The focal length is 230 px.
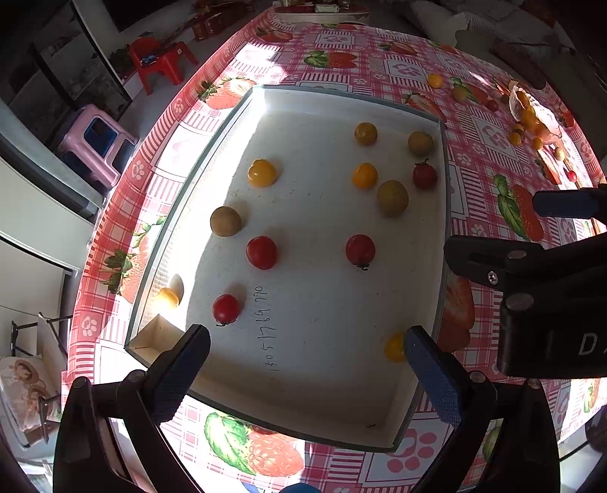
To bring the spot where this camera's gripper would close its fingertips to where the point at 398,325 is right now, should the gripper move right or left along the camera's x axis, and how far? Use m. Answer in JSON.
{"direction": "right", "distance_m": 0.068}

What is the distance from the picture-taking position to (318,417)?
0.460 ft

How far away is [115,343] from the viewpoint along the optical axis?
0.15 m

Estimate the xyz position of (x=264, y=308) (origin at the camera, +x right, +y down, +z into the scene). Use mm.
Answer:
(-30, 35, 165)

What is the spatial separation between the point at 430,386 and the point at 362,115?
245 mm

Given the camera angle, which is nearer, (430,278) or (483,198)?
(430,278)

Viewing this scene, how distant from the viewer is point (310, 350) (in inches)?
6.11

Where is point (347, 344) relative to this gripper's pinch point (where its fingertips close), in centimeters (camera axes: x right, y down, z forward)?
(2.9, 2.5, 2.4)

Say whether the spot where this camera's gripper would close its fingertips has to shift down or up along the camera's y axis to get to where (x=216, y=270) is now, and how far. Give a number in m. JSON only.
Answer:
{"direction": "up", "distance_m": 0.025}

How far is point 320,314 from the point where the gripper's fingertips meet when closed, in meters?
0.03

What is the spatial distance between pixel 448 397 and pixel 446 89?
405 mm

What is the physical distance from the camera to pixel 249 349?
15.7 centimetres

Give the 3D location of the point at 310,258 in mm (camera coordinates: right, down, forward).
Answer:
(3, 0, 174)

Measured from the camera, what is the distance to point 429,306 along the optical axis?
0.14m

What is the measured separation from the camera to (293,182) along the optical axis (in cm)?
19.6

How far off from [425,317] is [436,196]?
0.338 ft

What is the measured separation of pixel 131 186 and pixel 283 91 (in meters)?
0.18

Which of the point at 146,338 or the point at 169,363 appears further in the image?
the point at 146,338

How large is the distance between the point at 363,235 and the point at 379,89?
233 mm

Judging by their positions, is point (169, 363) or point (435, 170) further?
point (435, 170)

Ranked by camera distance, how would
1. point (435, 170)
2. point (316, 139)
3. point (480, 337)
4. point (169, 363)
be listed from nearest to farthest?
point (169, 363) < point (480, 337) < point (435, 170) < point (316, 139)

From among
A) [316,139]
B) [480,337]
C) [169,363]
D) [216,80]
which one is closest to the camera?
[169,363]

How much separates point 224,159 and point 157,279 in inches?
5.08

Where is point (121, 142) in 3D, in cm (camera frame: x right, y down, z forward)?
(-106.9, -67.5, 91.2)

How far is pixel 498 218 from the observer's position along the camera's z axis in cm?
17.9

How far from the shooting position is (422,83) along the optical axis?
0.810ft

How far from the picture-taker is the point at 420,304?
0.518 feet
